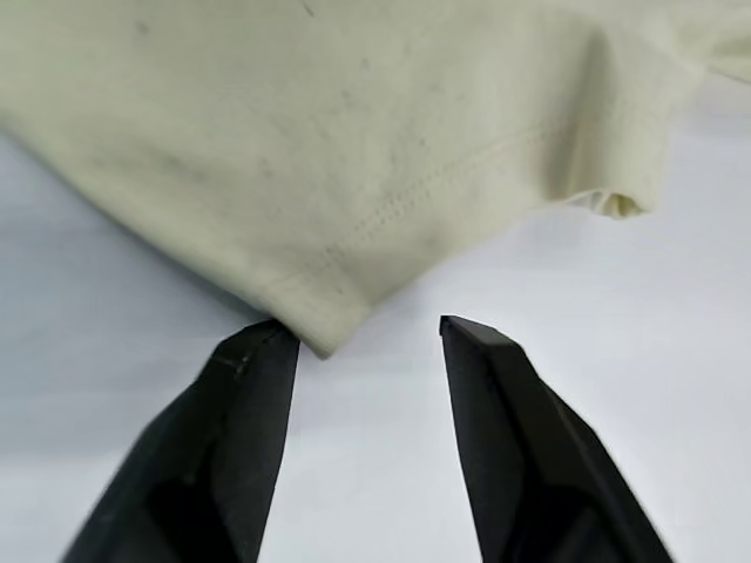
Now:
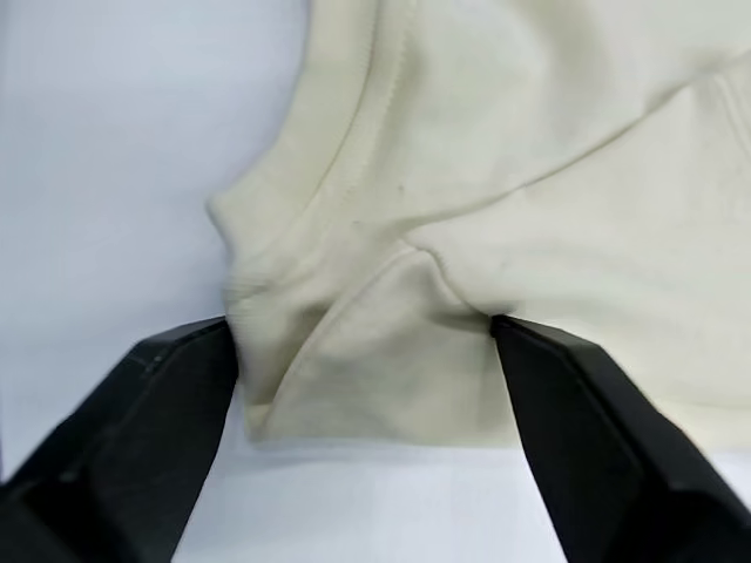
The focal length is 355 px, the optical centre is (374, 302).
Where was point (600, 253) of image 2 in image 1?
out of view
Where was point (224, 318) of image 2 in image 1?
on the gripper
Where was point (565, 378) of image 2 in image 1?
on the gripper
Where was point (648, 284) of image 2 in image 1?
out of view
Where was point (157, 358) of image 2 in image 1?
on the gripper
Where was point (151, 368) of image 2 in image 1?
on the gripper
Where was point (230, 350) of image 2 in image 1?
on the gripper
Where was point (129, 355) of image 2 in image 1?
on the gripper
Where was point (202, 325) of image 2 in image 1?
on the gripper
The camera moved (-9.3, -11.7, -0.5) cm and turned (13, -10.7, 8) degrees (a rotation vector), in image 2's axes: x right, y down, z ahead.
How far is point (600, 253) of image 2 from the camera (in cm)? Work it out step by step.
Same point in image 1: out of view, so can't triangulate
Depth ~ 9.7 cm
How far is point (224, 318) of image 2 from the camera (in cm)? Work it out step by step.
Same point in image 1: it moves with the camera, so can't triangulate
Depth ~ 8.4 cm
